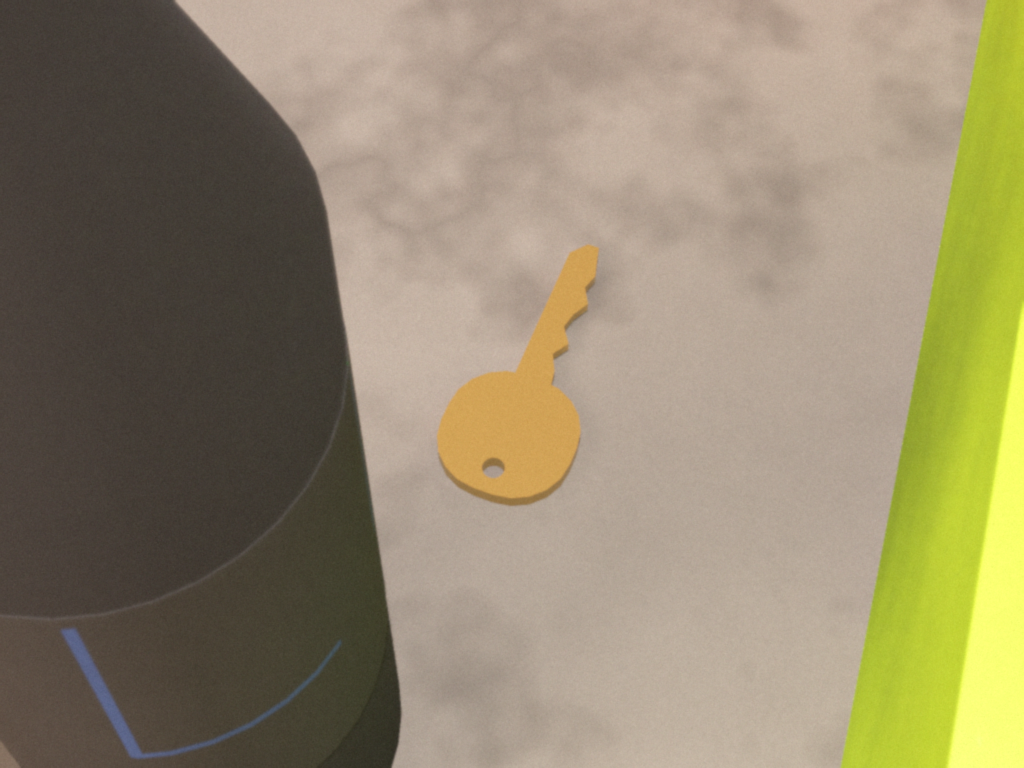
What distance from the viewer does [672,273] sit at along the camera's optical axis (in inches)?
14.04

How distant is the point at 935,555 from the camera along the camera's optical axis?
0.794 feet

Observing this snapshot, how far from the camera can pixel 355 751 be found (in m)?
0.280

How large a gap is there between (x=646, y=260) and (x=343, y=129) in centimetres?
6.6

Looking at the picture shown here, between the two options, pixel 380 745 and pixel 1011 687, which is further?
pixel 380 745

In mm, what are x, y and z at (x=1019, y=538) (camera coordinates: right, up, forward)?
(53, -16, 198)

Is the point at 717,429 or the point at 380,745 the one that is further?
the point at 717,429

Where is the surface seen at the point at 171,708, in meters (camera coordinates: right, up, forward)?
(-0.040, -0.039, 0.226)

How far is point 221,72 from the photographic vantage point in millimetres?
179

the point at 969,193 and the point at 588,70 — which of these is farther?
the point at 588,70

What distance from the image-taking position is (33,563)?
0.187 meters

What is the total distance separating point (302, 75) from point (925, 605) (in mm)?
191

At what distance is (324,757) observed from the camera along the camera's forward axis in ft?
0.881

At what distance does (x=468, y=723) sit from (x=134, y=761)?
0.084 meters

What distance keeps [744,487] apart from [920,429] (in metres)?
0.038

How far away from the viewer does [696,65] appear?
0.381 m

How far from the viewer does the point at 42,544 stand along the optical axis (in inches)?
7.23
